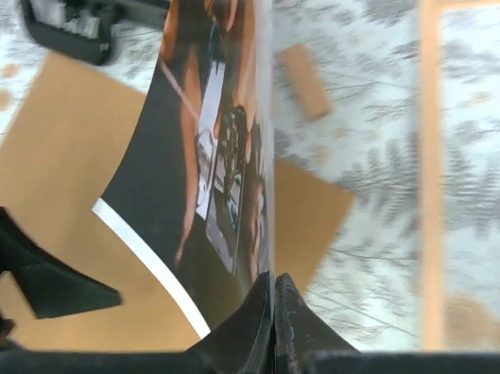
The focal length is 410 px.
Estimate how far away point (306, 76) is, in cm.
39.1
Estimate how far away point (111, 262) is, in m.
0.431
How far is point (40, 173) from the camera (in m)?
0.467
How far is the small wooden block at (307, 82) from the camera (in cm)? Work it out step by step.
Real size ≈ 7.7 cm
Opposite edges: (292, 47), (322, 117)
Size in the image = sqrt((322 - 292)^2 + (117 - 47)^2) = 76 px
Depth = focal length * real size / size in the image = 410 * 7.7 / 76 = 41.5 cm
